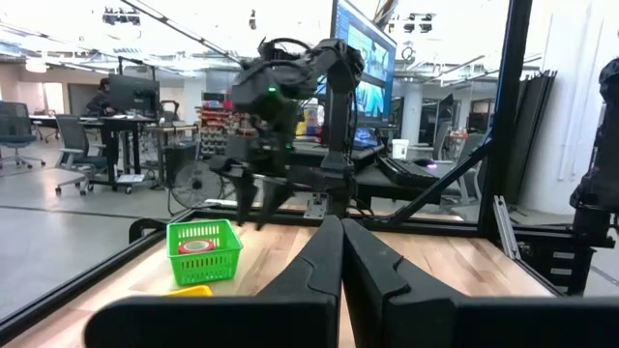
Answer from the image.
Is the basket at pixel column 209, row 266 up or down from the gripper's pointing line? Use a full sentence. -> In the tool frame, pointing straight at the basket at pixel column 209, row 266 requires the gripper to move down.
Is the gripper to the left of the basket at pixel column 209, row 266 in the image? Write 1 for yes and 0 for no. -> 0
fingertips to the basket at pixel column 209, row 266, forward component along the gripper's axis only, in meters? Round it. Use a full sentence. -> The remaining forward travel before the fingers are even with the basket at pixel column 209, row 266 is 0.30 m.
